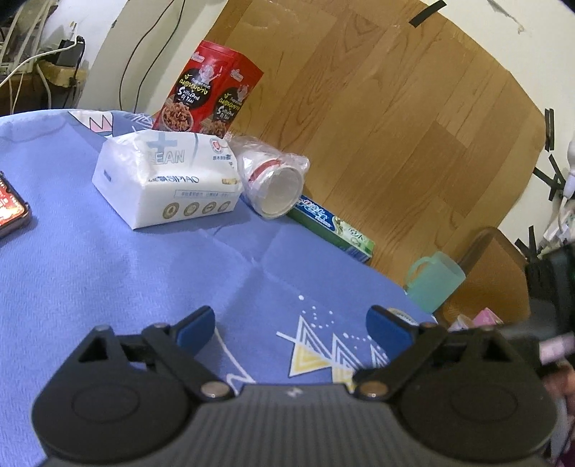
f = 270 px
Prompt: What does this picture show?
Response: A dark gripper reaches over a blue patterned cloth holding a white box, a red package, a white wrapped item, a green-and-blue box and a teal mug, with a large brown wooden panel behind them.

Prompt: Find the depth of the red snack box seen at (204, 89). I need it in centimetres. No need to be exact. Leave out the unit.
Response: 29

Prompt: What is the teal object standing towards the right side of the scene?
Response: It is a mug with a handle.

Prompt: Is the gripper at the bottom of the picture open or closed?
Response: The gripper is open, with a gap between its two dark fingers.

